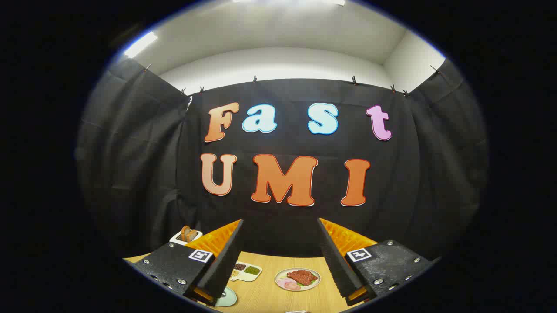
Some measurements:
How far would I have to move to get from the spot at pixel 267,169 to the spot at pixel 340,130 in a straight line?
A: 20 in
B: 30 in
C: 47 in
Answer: A: 20 in
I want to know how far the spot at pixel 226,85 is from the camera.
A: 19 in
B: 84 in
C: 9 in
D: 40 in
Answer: D: 40 in
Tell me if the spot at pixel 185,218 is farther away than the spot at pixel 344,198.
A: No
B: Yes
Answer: B: Yes
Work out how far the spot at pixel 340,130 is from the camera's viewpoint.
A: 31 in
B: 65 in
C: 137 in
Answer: A: 31 in
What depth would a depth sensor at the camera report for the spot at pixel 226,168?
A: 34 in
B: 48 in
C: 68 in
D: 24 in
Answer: A: 34 in
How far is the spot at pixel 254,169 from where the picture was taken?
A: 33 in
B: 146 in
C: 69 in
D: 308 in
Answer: A: 33 in
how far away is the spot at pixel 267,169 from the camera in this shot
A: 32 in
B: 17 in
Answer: A: 32 in
